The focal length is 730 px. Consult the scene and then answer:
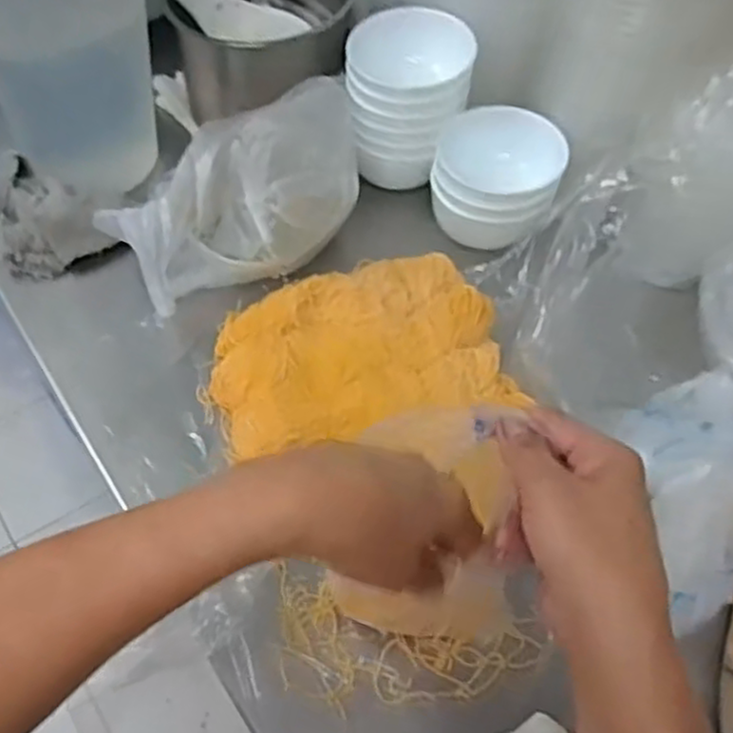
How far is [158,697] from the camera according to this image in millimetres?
1203

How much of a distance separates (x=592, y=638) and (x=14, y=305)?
1.932 feet

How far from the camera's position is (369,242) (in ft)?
2.486

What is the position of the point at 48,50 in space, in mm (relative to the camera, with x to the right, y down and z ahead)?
(-279, -268, 645)

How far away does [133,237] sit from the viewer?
1.944 ft

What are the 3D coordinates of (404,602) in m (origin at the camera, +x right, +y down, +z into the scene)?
(0.025, 0.165, 0.495)

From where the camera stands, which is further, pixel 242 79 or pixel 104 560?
pixel 242 79

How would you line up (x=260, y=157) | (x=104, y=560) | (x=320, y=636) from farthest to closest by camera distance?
1. (x=260, y=157)
2. (x=320, y=636)
3. (x=104, y=560)

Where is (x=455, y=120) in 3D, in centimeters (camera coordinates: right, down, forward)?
(6.9, -20.4, 68.8)

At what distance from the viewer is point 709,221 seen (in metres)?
0.637

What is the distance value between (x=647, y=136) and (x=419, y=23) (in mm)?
217

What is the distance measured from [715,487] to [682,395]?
102 mm

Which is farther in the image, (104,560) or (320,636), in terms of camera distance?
(320,636)

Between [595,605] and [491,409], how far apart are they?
0.117 meters

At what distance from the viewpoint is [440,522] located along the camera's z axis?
0.322m

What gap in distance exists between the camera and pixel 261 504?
27.7 centimetres

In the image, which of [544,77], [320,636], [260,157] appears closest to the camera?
[320,636]

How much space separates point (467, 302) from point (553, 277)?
3.33 inches

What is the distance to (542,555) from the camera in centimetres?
33.2

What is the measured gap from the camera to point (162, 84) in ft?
2.710

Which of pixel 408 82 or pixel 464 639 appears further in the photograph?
pixel 408 82

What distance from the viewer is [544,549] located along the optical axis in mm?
332

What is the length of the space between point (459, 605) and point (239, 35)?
56.5 centimetres
